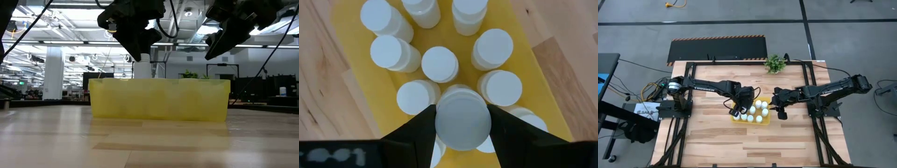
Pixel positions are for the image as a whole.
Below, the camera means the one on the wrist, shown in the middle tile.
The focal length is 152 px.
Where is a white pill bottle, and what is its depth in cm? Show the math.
Position in the image: (462, 122)
Endpoints: (463, 88), (463, 150)
Span in pixels = 150 − 88 = 62 px
Actual span ≈ 3.9 cm
Distance from the camera = focal length × actual span ÷ span in pixels = 152 × 3.9 ÷ 62 = 9.6 cm
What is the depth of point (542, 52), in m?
0.214
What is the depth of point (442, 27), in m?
0.224
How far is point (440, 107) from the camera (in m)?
0.094
